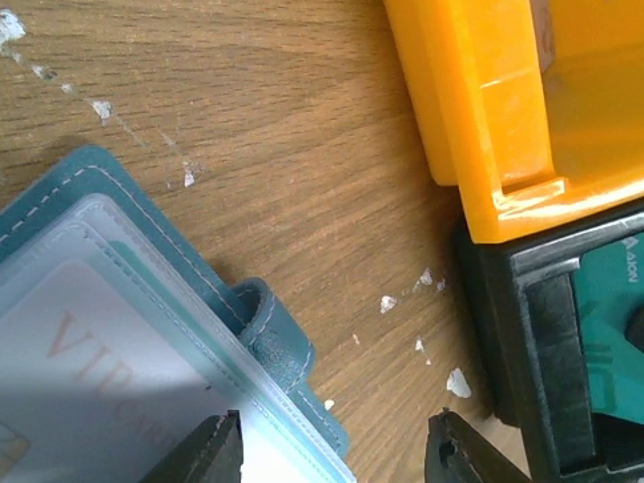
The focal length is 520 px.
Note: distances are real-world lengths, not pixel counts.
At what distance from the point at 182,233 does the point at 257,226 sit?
21 mm

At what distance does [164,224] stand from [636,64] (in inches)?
8.86

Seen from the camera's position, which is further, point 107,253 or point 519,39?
point 519,39

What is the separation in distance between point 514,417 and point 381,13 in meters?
0.16

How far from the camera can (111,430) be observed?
0.266ft

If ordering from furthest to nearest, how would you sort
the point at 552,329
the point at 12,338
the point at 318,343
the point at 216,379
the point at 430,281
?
the point at 430,281, the point at 552,329, the point at 318,343, the point at 216,379, the point at 12,338

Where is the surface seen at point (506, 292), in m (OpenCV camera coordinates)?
(0.057, 0.016, 0.160)

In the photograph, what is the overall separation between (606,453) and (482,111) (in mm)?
143

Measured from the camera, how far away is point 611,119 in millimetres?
175

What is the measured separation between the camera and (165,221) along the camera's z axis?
102mm

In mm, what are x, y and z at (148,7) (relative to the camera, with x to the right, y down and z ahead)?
(-34, -46, 103)

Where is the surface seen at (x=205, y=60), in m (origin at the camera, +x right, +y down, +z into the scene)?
(-0.025, -0.039, 0.114)

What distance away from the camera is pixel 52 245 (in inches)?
2.97

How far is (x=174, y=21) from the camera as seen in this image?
10.8cm

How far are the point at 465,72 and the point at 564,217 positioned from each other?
51 millimetres

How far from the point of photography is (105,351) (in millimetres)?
80

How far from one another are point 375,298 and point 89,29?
105 millimetres

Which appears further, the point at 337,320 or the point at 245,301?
the point at 337,320

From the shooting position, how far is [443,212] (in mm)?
194

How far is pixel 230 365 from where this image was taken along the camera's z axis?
0.320 feet

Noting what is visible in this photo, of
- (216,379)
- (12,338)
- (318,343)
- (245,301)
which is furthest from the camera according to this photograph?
(318,343)

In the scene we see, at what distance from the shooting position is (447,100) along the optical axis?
0.459 ft

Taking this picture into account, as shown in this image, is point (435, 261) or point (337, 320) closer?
point (337, 320)
